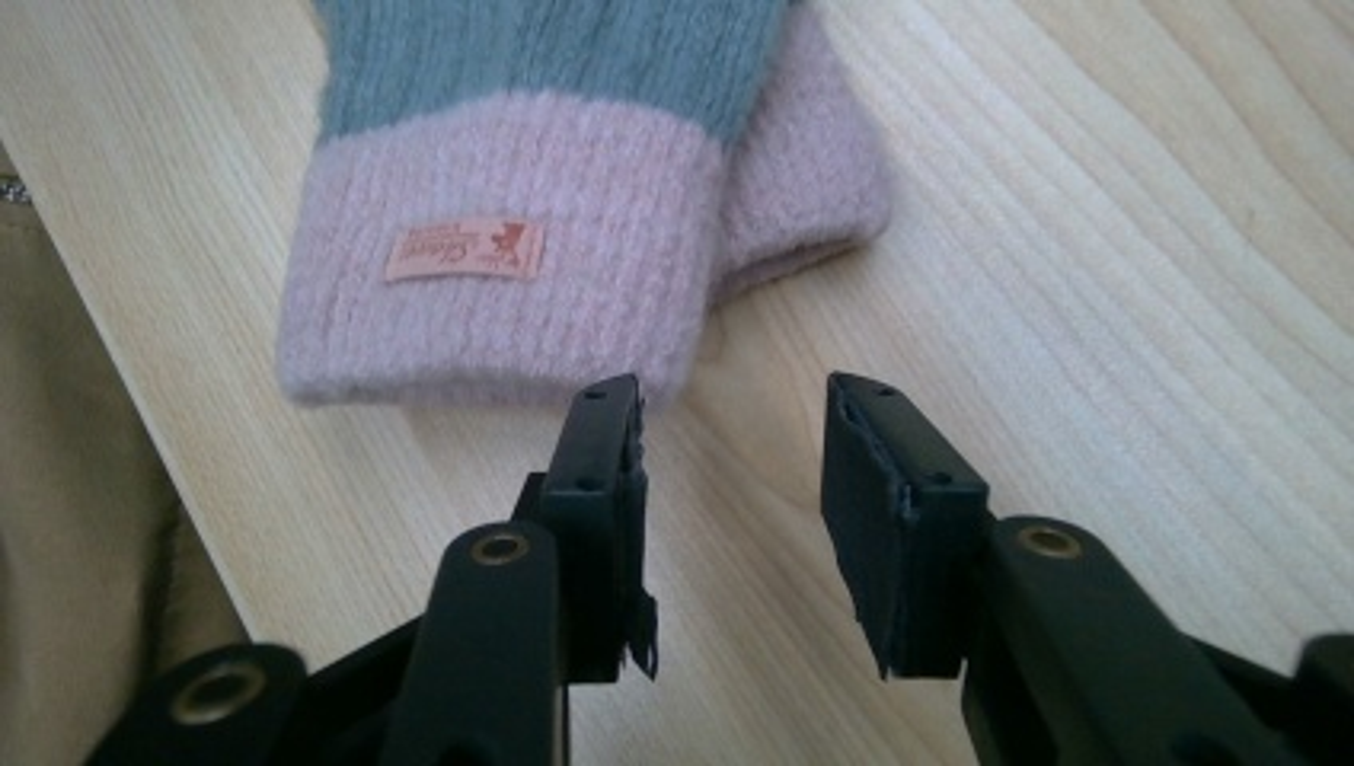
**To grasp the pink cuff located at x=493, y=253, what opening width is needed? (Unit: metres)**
0.077 m

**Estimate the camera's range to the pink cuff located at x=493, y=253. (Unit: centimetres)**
11.9 cm

